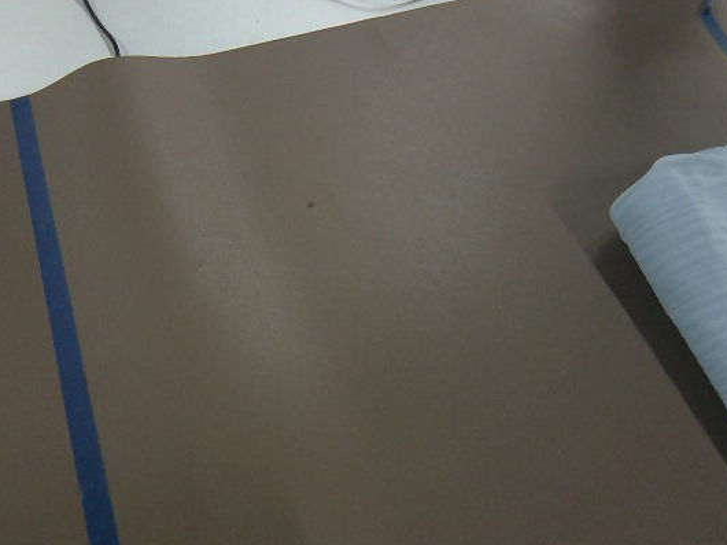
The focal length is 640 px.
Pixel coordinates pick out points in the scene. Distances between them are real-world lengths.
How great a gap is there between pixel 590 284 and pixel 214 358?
0.569 ft

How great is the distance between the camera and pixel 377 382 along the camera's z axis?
0.870 ft

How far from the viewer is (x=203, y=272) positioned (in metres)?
0.28

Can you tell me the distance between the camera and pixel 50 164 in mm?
309

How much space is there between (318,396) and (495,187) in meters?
0.14

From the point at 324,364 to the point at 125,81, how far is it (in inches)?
7.60

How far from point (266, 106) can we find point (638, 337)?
0.709 feet

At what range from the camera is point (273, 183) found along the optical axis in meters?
0.31

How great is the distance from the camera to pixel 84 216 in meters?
0.29

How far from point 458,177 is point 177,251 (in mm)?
142

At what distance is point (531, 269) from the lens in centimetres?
29.9

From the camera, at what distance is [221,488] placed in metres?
0.24

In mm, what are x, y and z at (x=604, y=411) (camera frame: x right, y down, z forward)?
(100, 58, 267)

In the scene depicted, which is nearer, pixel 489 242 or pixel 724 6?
pixel 489 242

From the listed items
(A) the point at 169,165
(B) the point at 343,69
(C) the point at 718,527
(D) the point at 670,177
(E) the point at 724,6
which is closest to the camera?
(C) the point at 718,527

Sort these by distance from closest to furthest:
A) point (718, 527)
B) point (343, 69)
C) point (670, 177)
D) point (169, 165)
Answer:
point (718, 527) → point (670, 177) → point (169, 165) → point (343, 69)

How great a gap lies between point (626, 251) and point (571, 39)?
5.84 inches

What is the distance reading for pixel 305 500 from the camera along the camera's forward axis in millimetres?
239

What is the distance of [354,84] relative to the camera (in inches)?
13.85

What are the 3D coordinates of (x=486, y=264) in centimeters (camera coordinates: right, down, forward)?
(5.7, -0.4, 29.9)

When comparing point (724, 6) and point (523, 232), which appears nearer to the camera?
point (523, 232)

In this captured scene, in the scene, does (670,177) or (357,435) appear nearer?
(357,435)

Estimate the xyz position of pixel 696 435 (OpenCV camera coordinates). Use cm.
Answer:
(13.7, 6.7, 26.5)
